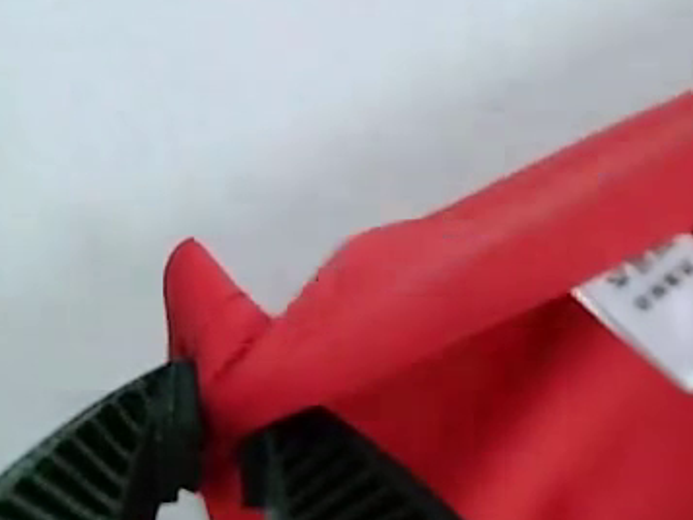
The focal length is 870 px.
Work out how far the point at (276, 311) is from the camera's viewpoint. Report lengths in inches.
The depth is 7.5 in.
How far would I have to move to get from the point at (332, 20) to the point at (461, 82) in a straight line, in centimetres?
Looks like 3.3 cm.
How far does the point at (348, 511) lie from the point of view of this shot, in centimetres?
The point at (348, 511) sits about 10.1 cm away.
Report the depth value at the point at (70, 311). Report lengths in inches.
Roughly 7.7 in from the viewpoint.
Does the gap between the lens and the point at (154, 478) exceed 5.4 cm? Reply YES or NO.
YES.
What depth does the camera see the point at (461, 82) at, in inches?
Depth: 7.7 in.
